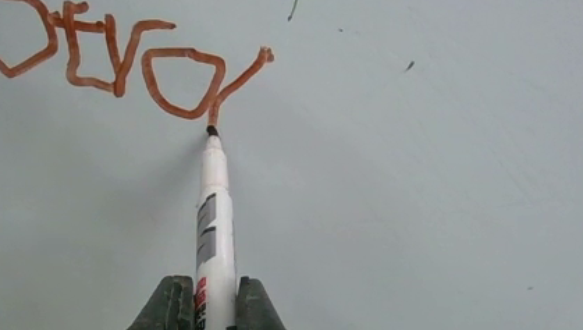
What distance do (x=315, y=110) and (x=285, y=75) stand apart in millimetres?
16

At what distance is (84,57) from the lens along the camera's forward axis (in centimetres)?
18.4

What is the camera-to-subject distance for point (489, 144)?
21.2 cm

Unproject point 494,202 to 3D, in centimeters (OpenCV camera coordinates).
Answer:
(7.3, 1.4, 22.5)

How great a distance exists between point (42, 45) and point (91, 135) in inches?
1.29

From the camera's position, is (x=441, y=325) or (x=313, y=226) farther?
(x=441, y=325)

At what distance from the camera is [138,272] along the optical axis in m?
0.227

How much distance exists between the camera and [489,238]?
0.234 m

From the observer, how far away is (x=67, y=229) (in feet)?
0.703

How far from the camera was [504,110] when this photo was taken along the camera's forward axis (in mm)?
206

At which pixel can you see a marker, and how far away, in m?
(212,203), 0.166 m

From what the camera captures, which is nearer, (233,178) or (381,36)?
(381,36)

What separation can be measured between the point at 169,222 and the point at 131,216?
0.54 inches

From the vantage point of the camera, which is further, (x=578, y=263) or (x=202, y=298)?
(x=578, y=263)

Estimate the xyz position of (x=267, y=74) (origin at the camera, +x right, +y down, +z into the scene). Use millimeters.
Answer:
(-8, -28, 192)

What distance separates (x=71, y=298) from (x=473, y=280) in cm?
16.0

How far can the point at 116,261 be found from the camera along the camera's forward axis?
0.224 meters

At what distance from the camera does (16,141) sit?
19.5 cm
